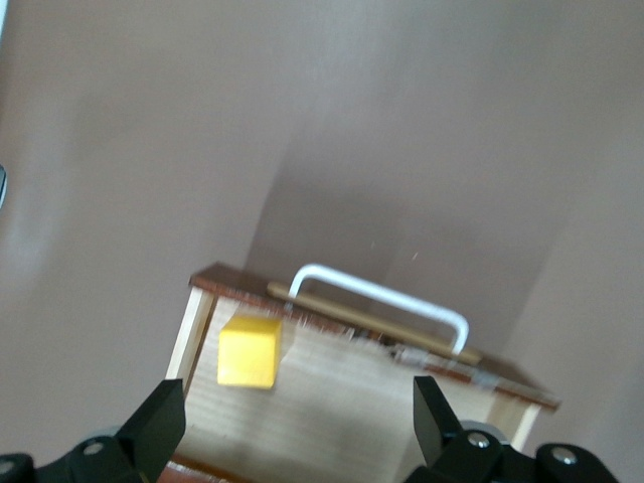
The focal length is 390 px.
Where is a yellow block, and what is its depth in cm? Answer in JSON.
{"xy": [249, 339], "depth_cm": 34.1}
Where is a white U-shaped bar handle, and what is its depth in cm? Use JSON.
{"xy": [320, 272], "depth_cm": 35.1}
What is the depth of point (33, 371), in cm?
53.5
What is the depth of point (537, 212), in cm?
47.3
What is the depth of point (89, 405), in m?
0.543
